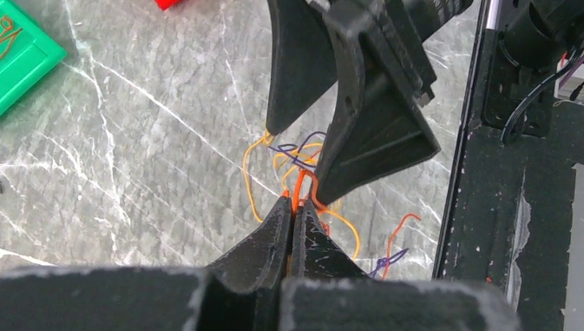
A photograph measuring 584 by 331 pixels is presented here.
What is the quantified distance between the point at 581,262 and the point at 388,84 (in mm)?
324

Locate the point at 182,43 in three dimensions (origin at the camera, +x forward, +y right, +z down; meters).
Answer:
(0.432, -0.124, -0.139)

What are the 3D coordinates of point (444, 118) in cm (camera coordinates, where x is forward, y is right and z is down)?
(39.2, 16.4, -5.0)

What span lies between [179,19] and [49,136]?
7.52 inches

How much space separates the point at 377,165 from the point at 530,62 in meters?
0.280

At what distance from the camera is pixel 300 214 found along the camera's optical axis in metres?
0.122

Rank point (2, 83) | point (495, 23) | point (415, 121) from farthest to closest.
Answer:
1. point (495, 23)
2. point (2, 83)
3. point (415, 121)

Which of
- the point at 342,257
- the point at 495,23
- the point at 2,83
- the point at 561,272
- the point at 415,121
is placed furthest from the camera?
the point at 495,23

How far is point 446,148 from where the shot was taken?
384 mm

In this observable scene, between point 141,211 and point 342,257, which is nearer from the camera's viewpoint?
point 342,257

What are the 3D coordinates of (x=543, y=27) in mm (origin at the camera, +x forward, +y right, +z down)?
(340, 240, -132)

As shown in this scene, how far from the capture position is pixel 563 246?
34.7cm

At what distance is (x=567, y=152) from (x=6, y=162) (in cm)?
58.8

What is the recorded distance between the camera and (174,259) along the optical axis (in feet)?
1.222

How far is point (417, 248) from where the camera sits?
0.361m

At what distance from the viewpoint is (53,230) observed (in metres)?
0.387

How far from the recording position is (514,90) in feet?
1.260

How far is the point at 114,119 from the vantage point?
414 mm

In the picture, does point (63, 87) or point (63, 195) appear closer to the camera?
point (63, 195)

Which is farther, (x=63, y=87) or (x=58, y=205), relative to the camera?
(x=63, y=87)

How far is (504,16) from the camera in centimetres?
40.7

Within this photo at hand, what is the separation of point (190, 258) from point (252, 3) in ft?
0.965

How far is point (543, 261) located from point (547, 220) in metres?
0.040
